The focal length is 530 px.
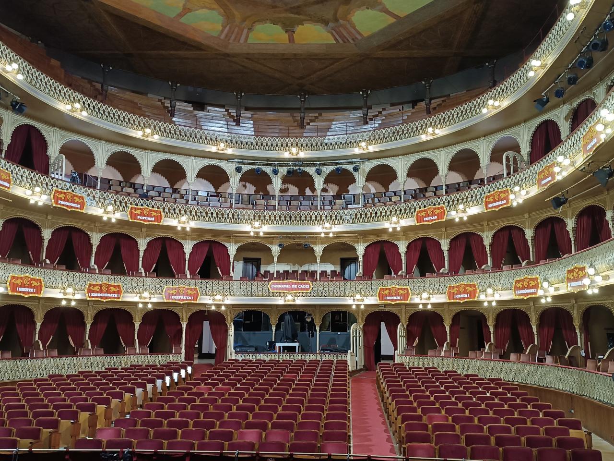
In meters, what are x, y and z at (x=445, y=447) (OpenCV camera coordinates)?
(1.94, 3.03, 7.40)

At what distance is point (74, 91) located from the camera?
2102cm

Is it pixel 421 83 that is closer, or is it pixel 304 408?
pixel 304 408

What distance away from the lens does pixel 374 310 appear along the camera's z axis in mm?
24253

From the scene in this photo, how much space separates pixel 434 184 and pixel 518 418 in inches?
738

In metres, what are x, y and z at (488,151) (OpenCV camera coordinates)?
(7.75, -3.38, 22.55)

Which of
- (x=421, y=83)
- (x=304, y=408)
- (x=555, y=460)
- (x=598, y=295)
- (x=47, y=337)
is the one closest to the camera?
(x=555, y=460)

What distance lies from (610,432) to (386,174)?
60.6 feet

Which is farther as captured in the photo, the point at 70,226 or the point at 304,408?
the point at 70,226

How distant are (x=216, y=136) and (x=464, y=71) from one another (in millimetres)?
12565

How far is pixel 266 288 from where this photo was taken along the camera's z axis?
23.9 meters

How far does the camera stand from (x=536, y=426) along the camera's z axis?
27.0 feet

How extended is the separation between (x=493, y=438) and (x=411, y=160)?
18526mm

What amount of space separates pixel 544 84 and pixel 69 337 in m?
20.6

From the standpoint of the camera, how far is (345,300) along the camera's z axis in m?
23.5

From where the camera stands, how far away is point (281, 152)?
26103 mm

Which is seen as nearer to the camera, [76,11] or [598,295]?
[598,295]

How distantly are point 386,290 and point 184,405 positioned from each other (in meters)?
13.4

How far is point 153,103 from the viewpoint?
1083 inches

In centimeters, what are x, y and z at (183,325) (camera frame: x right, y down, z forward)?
(-557, 429, 2428)

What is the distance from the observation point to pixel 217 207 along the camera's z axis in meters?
24.4

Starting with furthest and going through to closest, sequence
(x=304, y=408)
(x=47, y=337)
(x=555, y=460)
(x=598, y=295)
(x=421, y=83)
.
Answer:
(x=421, y=83) > (x=47, y=337) > (x=598, y=295) > (x=304, y=408) > (x=555, y=460)

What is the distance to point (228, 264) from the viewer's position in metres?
25.5
